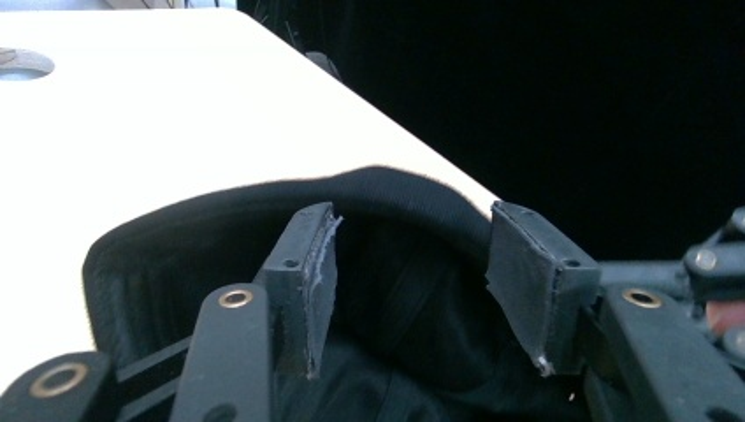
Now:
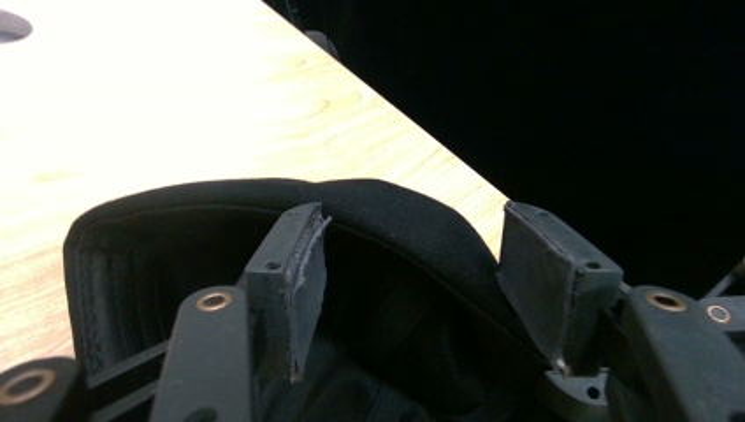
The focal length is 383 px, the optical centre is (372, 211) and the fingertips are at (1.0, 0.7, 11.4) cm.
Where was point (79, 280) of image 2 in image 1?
[100, 303]
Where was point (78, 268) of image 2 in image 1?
[98, 291]
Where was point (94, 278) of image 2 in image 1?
[113, 300]
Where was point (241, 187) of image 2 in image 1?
[253, 191]
